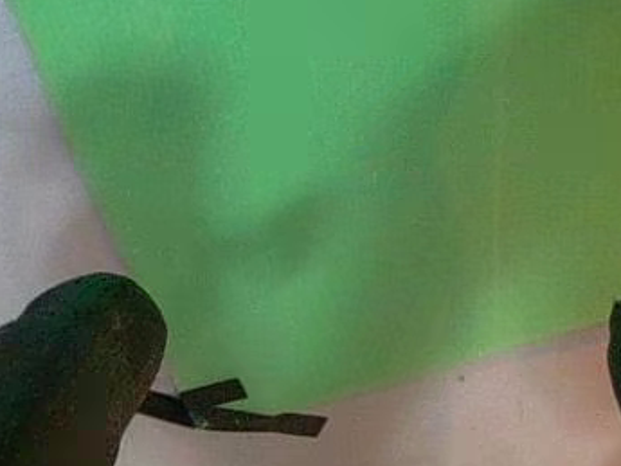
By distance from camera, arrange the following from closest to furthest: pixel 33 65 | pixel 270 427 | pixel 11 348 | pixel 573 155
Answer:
pixel 11 348 < pixel 33 65 < pixel 573 155 < pixel 270 427

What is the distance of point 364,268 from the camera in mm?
318

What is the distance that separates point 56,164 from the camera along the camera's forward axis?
26.2cm

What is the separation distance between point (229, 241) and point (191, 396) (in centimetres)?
8.8

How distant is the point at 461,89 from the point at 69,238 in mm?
159

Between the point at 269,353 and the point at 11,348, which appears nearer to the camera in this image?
the point at 11,348

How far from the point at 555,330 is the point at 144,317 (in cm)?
31.2

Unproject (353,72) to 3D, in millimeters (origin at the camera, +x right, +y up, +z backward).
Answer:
(15, 57, -265)

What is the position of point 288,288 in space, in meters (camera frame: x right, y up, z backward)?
(-0.009, -0.024, -0.315)

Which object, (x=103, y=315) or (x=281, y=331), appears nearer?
(x=103, y=315)

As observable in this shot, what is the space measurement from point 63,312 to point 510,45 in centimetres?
22.6

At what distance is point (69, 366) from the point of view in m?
0.08

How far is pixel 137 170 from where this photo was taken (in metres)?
0.27

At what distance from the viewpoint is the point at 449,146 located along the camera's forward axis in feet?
0.95

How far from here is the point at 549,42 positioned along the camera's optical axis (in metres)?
0.27

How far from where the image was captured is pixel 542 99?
0.942 feet

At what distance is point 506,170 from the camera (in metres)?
0.30

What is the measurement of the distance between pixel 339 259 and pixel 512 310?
0.10 metres

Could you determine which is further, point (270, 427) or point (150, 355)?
point (270, 427)

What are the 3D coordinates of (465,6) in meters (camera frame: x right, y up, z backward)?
(0.054, 0.079, -0.259)

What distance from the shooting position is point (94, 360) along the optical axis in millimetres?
82

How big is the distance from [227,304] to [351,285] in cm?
5.5

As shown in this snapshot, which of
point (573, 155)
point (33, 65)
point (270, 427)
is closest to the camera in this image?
point (33, 65)
